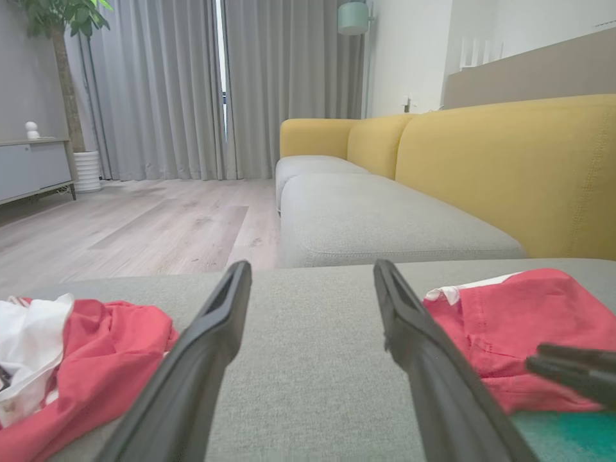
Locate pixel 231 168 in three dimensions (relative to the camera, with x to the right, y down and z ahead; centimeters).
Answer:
(-86.9, -71.4, 363.9)

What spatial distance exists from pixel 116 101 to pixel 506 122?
3.70 m

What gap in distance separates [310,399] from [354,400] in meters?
0.04

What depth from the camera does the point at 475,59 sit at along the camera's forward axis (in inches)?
69.02

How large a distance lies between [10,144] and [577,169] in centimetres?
275.9

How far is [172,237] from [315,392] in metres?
1.66

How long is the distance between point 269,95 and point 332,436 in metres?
3.66

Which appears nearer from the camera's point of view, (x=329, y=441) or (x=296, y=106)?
(x=329, y=441)

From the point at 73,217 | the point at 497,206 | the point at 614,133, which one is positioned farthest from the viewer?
the point at 73,217

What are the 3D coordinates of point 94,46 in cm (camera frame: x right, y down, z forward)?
(-214.2, -185.7, 315.4)

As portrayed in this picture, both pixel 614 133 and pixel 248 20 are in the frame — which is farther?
pixel 248 20

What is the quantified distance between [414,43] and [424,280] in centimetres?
227.1

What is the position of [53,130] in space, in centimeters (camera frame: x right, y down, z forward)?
(-225.6, -89.3, 276.5)

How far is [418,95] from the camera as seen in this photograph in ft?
6.99

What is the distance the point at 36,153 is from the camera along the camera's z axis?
213.2 centimetres

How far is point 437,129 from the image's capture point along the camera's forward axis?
1.28 meters

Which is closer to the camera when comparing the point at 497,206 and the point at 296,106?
the point at 497,206

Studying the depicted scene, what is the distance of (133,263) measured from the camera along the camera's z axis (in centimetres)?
140.4

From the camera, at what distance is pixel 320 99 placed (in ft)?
11.57

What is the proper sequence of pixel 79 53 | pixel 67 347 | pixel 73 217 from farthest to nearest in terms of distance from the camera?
pixel 79 53, pixel 73 217, pixel 67 347

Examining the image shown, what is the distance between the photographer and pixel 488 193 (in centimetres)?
93.0

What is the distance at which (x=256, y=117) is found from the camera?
352.0 centimetres

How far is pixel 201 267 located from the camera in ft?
4.50
